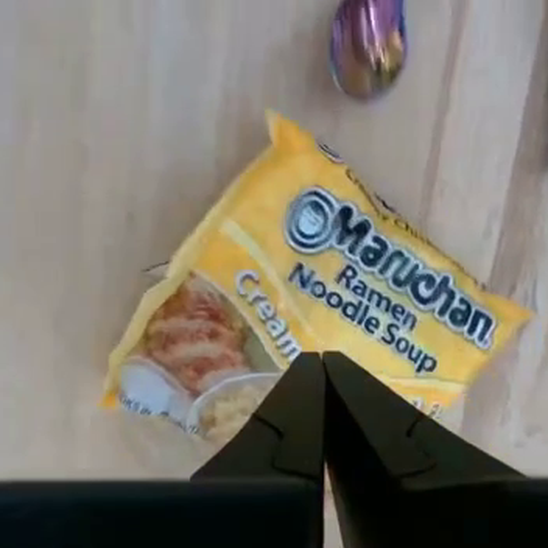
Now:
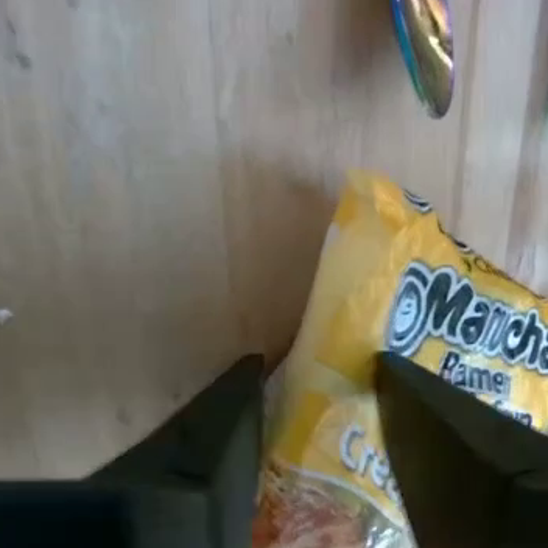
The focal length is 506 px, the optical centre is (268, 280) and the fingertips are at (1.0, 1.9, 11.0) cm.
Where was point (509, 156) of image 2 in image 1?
[493, 188]
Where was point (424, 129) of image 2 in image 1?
[387, 136]
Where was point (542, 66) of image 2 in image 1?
[536, 131]
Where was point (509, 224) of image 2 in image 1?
[499, 255]
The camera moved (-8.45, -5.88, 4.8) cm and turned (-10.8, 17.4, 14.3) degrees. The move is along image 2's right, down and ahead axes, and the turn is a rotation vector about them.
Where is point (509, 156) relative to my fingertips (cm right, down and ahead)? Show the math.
In image 1: (493, 188)
Lens distortion: small
Without the rotation = (493, 188) rotated by (10.8, -17.4, -14.3) degrees = (295, 62)
Disparity in x = 295 - 509 = -214 px
Pixels from centre = 295 - 268 = 27 px
Depth = (focal length * move right - pixels from centre * move ahead) / disparity = (506 * (-8.45) - 27 * 4.8) / (-214) = (-4275.7 - 129.6) / (-214) = -4405.3 / (-214) = 20.6 cm
Right of the camera = (x - centre x) * depth / focal length = (509 - 268) * 20.6 / 506 = 9.8 cm
Down from the camera = (y - centre y) * depth / focal length = (156 - 280) * 20.6 / 506 = -5.0 cm
Offset = (right, down, depth) - fingertips = (9.8, -5.0, 20.6) - (1.0, 1.9, 11.0) = (8.8, -6.9, 9.6) cm
Would closing now pinch that exact spot? no
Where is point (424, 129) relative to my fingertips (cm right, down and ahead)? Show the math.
In image 1: (387, 136)
Lens distortion: small
Without the rotation = (387, 136) rotated by (10.8, -17.4, -14.3) degrees = (181, 21)
Disparity in x = 181 - 424 = -243 px
Pixels from centre = 181 - 268 = -87 px
Depth = (focal length * move right - pixels from centre * move ahead) / disparity = (506 * (-8.45) - (-87) * 4.8) / (-243) = (-4275.7 - (-417.6)) / (-243) = -3858.1 / (-243) = 15.9 cm
Right of the camera = (x - centre x) * depth / focal length = (424 - 268) * 15.9 / 506 = 4.9 cm
Down from the camera = (y - centre y) * depth / focal length = (129 - 280) * 15.9 / 506 = -4.7 cm
Offset = (right, down, depth) - fingertips = (4.9, -4.7, 15.9) - (1.0, 1.9, 11.0) = (3.9, -6.6, 4.9) cm
Would closing now pinch that exact spot? no
